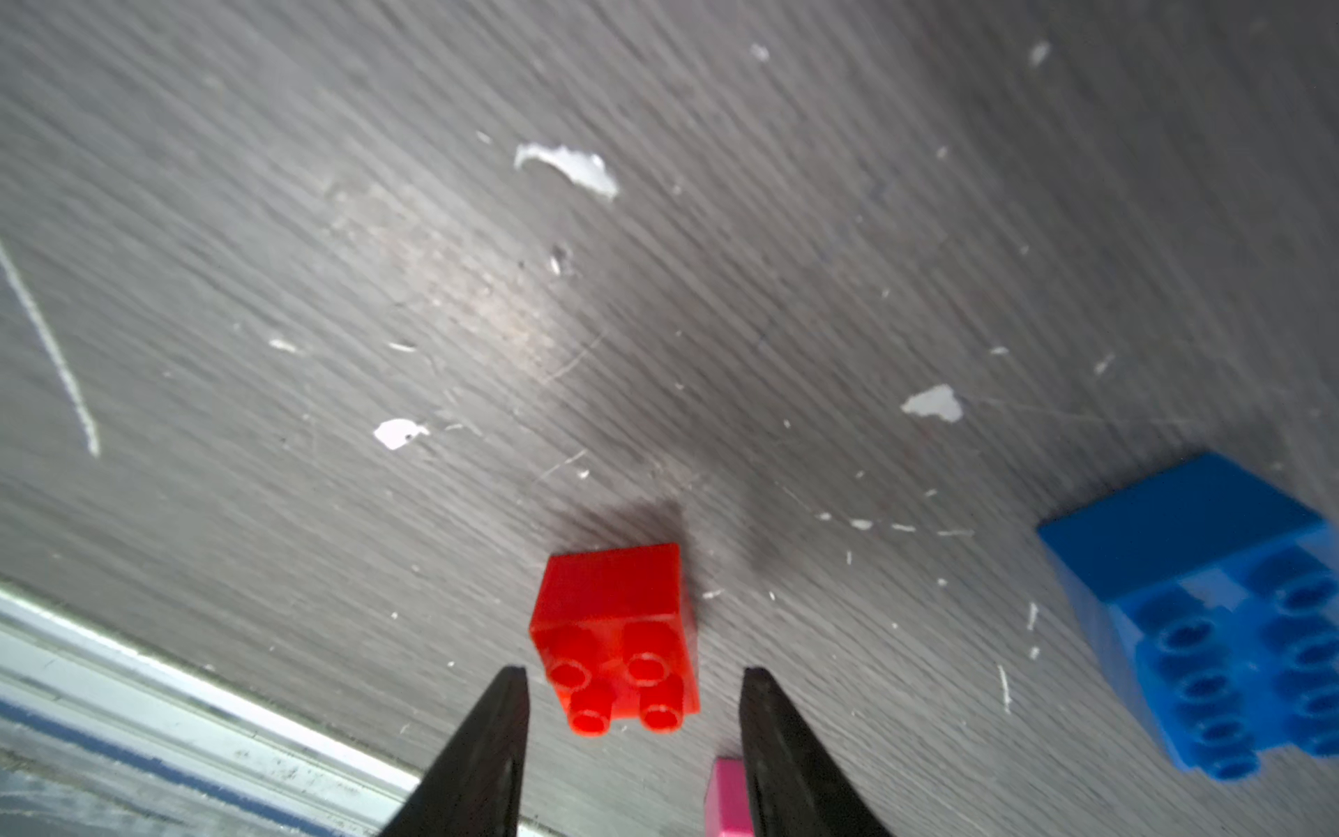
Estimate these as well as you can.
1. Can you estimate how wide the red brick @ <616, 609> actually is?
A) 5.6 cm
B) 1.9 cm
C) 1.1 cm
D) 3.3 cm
D)
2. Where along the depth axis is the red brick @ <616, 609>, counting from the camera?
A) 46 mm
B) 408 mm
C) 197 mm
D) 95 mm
D)
